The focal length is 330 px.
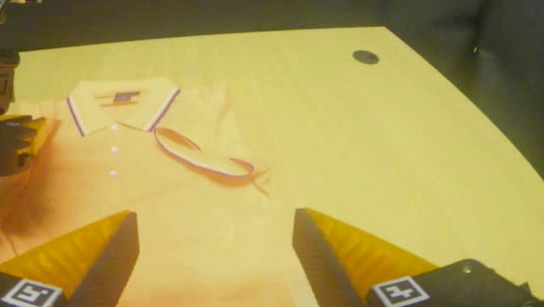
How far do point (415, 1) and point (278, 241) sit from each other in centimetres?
66.2

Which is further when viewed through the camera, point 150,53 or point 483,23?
point 483,23

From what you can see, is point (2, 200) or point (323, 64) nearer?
point (2, 200)

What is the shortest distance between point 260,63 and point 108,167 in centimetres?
32.5

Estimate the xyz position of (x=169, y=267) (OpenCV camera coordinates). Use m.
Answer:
(-0.088, 0.126, 0.275)

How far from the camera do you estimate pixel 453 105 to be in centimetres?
48.9

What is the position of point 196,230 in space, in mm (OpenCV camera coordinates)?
(-70, 89, 307)

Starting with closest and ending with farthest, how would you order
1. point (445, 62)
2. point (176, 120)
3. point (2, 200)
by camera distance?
point (2, 200), point (176, 120), point (445, 62)

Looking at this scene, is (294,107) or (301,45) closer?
(294,107)

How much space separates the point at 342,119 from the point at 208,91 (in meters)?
0.196

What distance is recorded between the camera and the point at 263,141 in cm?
40.7

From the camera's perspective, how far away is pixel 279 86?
49.2 centimetres

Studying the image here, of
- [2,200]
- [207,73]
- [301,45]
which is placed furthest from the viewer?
[301,45]

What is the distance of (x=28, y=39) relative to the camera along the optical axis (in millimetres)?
488

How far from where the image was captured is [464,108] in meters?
0.484

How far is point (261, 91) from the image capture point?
0.477 m

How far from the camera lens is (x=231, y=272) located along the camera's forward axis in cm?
28.3

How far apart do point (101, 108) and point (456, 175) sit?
50.2 centimetres

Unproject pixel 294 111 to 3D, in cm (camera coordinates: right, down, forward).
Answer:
(3.2, -6.6, 45.2)

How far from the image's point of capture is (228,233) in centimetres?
31.1

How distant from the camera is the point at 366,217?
34.3 cm

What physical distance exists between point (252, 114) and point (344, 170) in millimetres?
152

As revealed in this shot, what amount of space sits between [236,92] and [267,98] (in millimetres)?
49
